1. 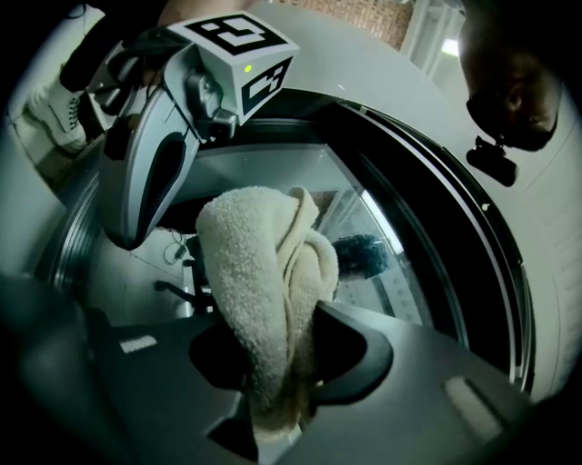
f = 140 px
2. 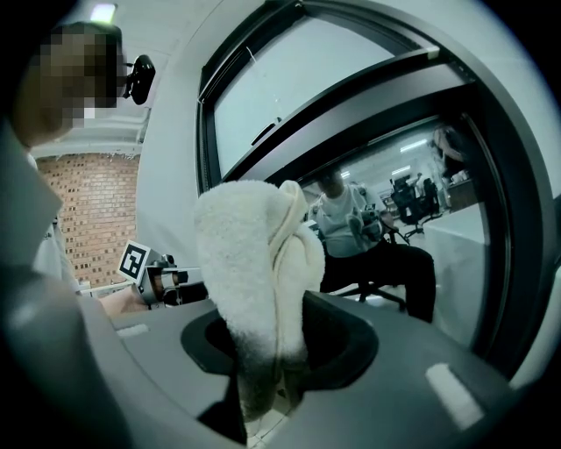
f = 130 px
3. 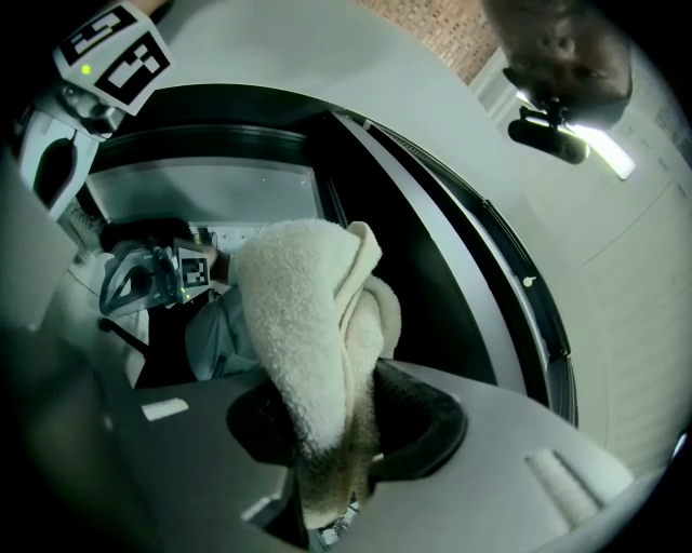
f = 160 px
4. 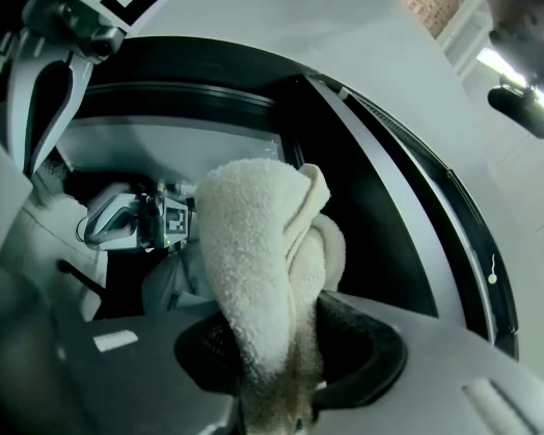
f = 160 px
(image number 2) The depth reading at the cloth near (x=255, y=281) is 67 millimeters.
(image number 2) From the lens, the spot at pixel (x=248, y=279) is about 65 millimeters away.
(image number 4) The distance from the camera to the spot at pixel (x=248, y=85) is 296 millimeters.
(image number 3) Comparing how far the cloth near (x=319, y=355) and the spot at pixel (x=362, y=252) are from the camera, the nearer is the cloth near (x=319, y=355).
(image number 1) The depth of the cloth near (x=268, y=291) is 63 millimeters.
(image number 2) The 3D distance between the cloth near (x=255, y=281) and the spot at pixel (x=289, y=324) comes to 42 millimeters.
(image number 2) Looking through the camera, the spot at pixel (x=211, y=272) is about 62 millimeters away.
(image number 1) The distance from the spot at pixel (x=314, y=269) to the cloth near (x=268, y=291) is 36 millimeters.
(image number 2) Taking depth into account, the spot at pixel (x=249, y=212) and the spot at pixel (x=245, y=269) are 30 millimeters apart.
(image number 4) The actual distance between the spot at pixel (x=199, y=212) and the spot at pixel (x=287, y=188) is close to 51 millimeters.
